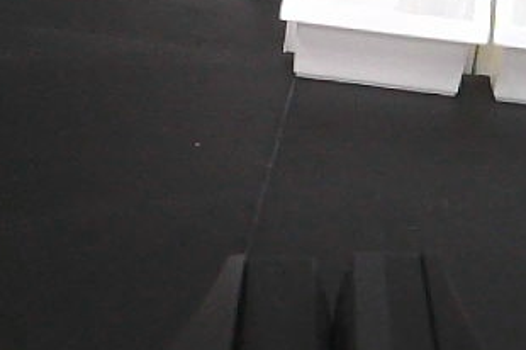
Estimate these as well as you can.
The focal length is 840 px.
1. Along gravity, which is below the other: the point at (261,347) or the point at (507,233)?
The point at (507,233).
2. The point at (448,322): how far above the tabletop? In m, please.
Approx. 0.197 m.
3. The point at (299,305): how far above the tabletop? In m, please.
Approx. 0.194 m.
